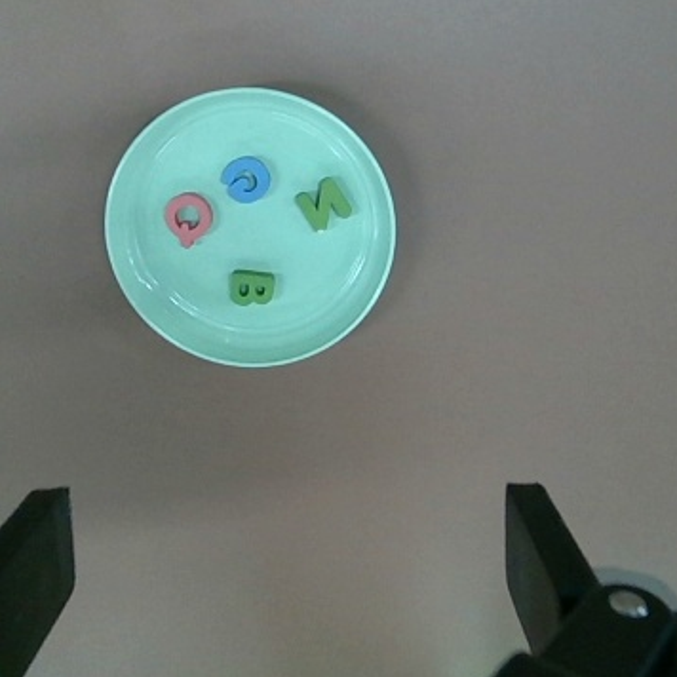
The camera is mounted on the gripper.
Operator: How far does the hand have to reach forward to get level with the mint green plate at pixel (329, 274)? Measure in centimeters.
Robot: 36.8
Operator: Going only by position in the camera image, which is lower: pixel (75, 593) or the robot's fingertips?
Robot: pixel (75, 593)
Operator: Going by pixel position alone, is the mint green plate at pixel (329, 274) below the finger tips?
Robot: no
